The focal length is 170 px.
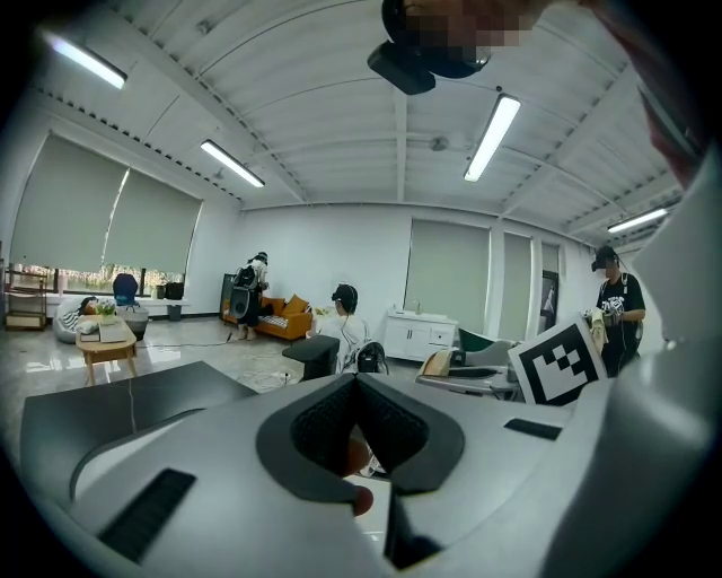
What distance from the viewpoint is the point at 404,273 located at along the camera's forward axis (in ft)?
9.49

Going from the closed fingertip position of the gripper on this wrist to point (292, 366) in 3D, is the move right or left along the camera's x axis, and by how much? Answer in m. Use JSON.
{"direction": "left", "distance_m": 0.815}

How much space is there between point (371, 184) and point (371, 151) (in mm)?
755

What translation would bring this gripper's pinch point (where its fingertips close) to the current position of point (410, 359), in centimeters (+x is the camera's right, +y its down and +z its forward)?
(74.0, 94.6, 216.1)

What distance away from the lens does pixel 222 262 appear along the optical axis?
3.35 m

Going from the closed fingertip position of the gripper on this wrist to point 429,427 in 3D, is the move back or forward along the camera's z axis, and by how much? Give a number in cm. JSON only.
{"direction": "back", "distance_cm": 4.1}

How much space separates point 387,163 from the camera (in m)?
2.05

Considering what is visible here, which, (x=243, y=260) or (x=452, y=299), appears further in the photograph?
(x=243, y=260)

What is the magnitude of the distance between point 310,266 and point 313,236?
0.61 meters

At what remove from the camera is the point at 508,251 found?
8.255 ft

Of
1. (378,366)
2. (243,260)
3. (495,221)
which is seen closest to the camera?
(378,366)

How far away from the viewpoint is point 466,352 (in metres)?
1.28

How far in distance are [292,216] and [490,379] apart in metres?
3.88

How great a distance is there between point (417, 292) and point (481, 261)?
1350mm

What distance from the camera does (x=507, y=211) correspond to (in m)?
2.18

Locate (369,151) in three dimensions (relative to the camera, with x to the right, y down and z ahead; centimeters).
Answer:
(15.5, -182.4, 187.6)

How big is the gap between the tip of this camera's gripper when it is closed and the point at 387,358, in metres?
2.58

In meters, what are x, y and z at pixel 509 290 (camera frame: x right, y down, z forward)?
(2.756, 0.016, 2.486)

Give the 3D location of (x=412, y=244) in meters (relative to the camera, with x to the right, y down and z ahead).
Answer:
(0.991, -0.826, 2.948)

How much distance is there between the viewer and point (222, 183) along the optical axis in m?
2.61

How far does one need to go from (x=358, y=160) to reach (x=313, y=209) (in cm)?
148.3

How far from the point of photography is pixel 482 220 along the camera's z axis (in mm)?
2638

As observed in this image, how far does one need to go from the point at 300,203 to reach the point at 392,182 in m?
1.83

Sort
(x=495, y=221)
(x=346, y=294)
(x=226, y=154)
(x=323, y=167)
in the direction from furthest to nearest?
(x=495, y=221)
(x=323, y=167)
(x=226, y=154)
(x=346, y=294)

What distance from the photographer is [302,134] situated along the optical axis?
1627 millimetres

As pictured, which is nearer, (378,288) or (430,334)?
(430,334)

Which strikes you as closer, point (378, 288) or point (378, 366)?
point (378, 366)
